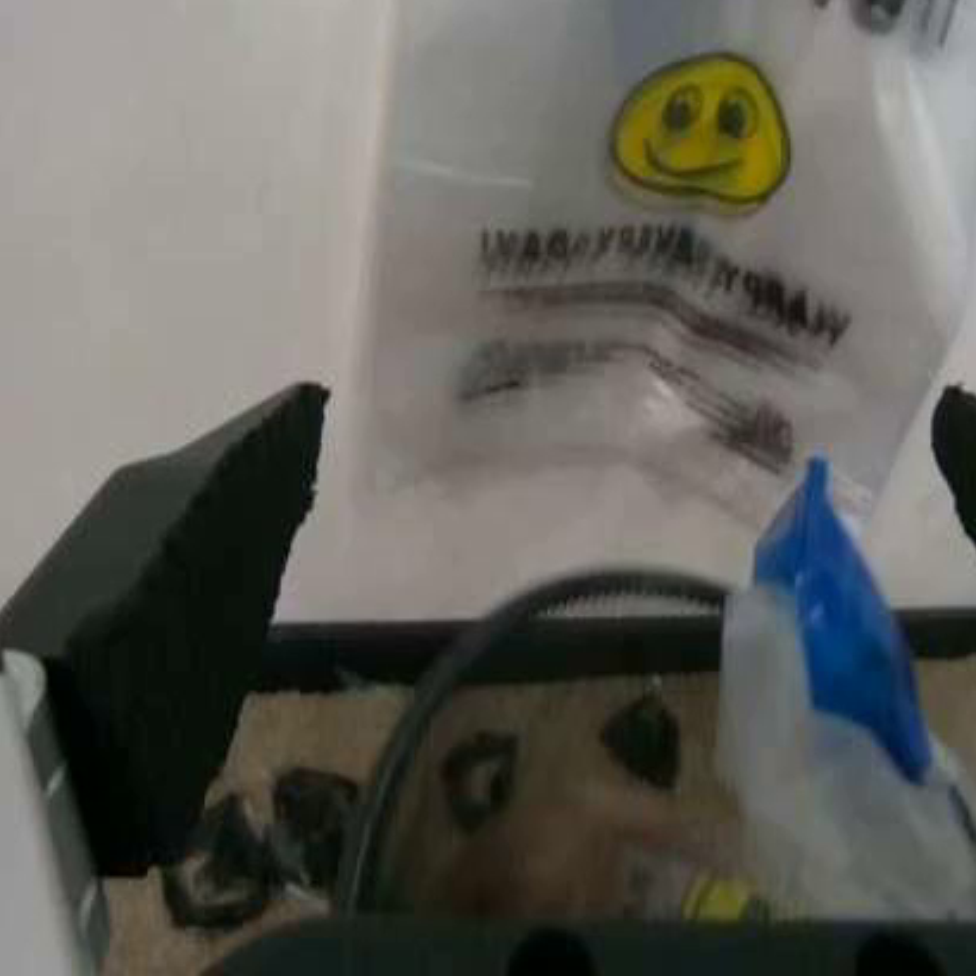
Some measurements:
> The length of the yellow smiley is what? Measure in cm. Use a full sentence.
A ruler laid along the yellow smiley would read about 9.0 centimetres.
